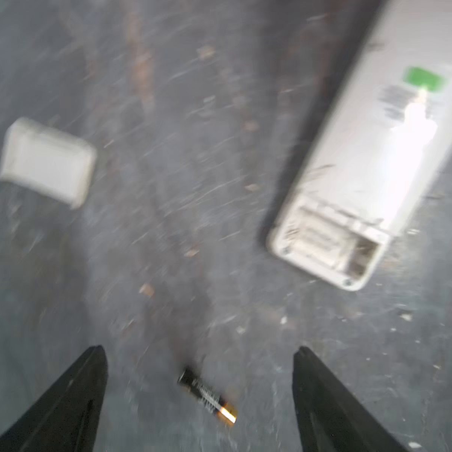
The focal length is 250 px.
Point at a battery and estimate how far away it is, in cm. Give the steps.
Position in the image: (210, 399)
Edge pixels: (182, 374), (235, 422)
Span in the image = √((235 - 182)² + (422 - 374)²) = 72 px
Physical span ≈ 4.7 cm
Distance from the camera = focal length × physical span / span in the image = 250 × 4.7 / 72 = 16.3 cm
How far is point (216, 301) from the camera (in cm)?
16.4
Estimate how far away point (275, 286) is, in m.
0.157
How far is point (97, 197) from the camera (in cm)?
16.7
